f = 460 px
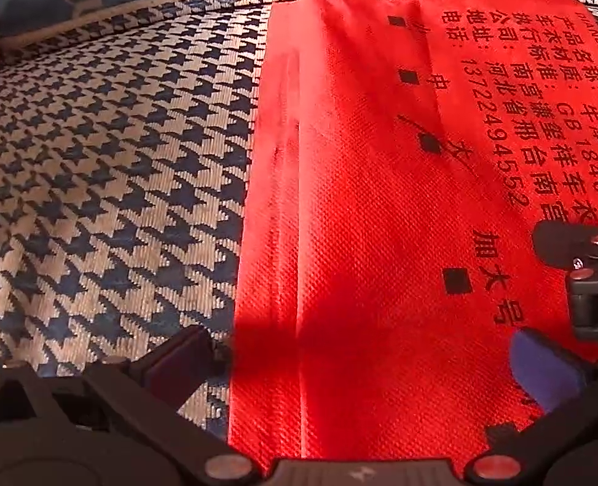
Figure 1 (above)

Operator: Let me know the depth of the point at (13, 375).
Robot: Around 8.4 centimeters.
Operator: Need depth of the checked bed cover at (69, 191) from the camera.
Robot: Around 22.2 centimeters.
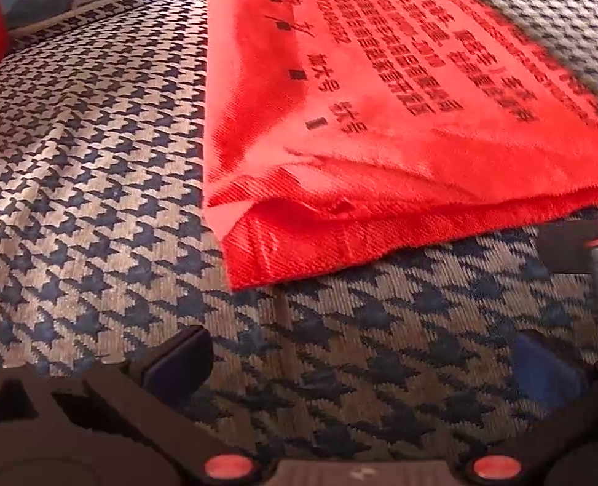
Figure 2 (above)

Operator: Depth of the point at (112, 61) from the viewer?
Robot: Around 36.5 centimeters.
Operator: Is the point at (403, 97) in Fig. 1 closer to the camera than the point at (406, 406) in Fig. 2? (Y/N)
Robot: N.
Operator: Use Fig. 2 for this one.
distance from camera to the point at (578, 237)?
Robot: Around 13.3 centimeters.
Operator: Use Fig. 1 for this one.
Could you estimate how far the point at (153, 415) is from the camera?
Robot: Around 7.7 centimeters.
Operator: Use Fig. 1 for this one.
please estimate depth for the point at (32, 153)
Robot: Around 25.0 centimeters.
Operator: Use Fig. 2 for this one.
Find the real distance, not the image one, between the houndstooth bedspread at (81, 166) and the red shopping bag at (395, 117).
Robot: Around 19.8 centimeters.
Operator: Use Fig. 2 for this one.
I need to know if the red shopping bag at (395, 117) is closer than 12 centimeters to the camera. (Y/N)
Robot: N.
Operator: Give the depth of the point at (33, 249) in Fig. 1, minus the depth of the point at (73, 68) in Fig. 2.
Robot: -17.5 centimeters.
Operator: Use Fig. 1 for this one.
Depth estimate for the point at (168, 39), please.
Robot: Around 31.9 centimeters.
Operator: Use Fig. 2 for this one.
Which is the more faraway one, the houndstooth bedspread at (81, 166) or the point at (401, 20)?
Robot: The point at (401, 20).
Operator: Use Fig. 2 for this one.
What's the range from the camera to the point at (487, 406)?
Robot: Around 14.6 centimeters.
